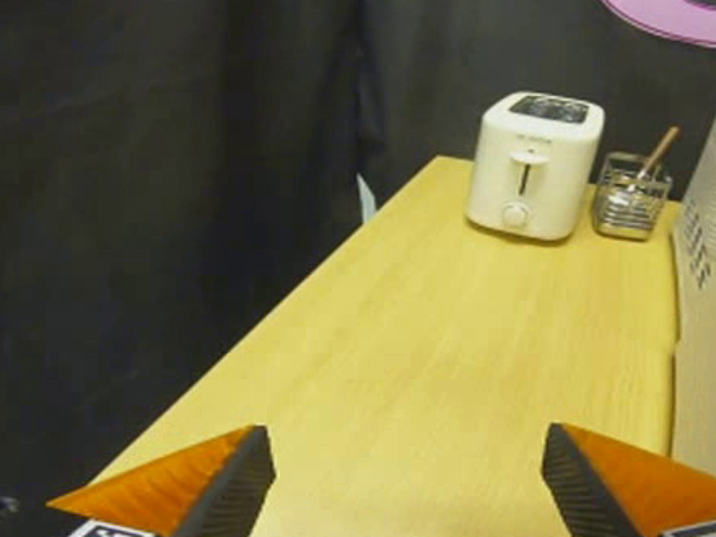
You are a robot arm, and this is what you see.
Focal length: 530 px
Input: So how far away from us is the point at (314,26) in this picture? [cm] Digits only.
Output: 58.2
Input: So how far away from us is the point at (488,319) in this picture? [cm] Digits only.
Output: 42.9
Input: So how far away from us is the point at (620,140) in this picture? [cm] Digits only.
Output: 61.4
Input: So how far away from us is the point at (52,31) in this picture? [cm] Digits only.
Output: 34.0
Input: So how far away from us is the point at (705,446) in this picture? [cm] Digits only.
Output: 24.5
